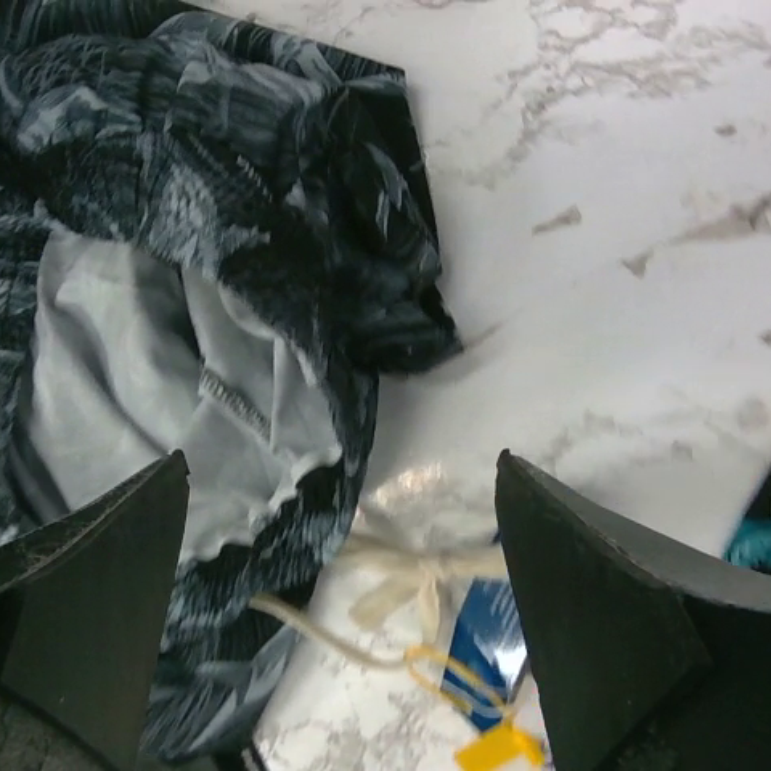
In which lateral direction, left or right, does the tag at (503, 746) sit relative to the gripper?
Right, that's it.
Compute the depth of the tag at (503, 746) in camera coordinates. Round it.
The depth is 29 cm.
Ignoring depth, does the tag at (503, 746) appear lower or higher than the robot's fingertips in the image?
The tag at (503, 746) is lower in the image.
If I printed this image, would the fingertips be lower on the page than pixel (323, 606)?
No.
